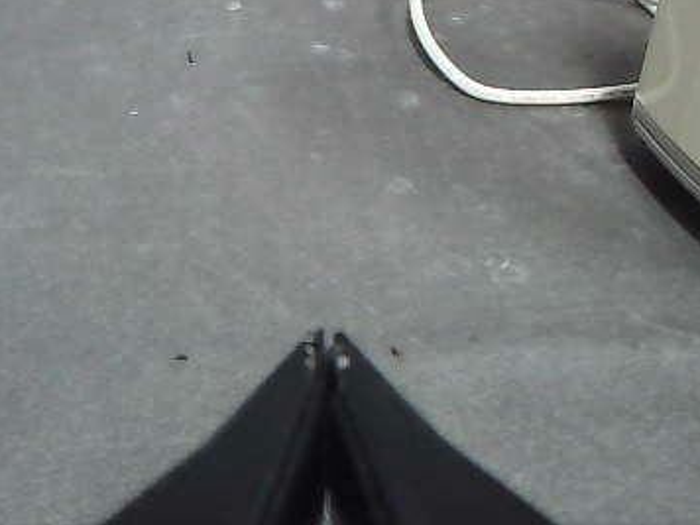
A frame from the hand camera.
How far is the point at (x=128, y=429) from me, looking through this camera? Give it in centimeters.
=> 28.3 centimeters
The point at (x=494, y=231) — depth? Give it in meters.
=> 0.380 meters
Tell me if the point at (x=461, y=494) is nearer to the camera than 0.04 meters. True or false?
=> false
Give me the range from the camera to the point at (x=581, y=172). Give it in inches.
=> 16.7 inches
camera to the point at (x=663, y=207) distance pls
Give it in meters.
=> 0.402 meters
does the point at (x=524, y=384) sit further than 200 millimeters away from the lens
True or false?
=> true
